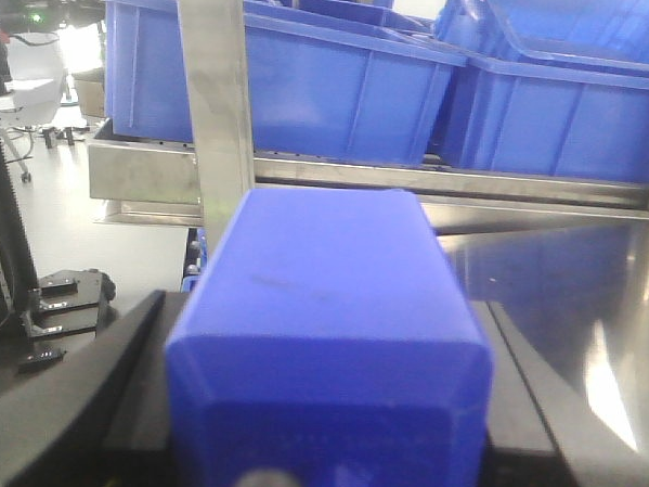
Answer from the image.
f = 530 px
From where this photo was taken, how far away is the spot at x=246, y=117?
The camera is 54.3 cm from the spot at x=246, y=117.
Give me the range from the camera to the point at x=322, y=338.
The depth is 6.8 cm.
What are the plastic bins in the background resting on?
A metal shelf
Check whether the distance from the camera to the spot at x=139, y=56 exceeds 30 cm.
Yes
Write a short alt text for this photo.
A close-up of a blue block-like object in front of a metal rack holding blue plastic bins.
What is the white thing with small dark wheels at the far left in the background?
An office chair
